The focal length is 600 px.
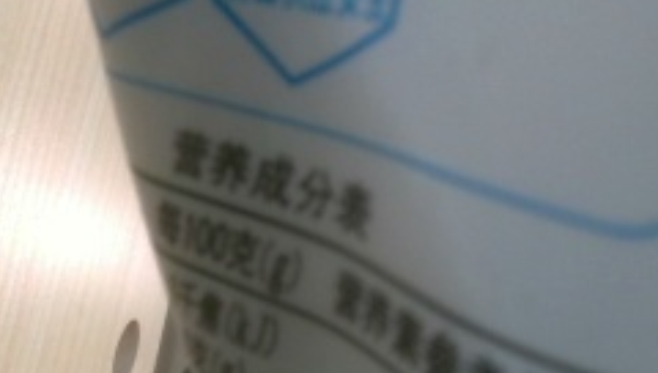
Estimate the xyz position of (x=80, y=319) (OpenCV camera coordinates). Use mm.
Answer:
(-134, 72, 323)

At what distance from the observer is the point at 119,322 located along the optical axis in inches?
15.00

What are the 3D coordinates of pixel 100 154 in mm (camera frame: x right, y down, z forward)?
(-117, -16, 314)

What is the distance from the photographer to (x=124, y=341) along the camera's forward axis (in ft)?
1.309

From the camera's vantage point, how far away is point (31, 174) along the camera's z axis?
251 mm

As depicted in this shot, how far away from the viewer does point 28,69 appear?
0.782ft

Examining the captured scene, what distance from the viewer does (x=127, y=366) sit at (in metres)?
0.412

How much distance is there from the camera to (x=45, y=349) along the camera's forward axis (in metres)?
0.287

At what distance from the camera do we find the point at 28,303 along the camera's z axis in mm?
264

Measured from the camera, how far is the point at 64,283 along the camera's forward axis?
296 millimetres

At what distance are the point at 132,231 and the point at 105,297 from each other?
46 mm

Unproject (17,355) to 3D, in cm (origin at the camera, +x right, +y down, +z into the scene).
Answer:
(-13.6, 7.4, 26.0)

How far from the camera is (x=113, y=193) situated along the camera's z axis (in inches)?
13.41
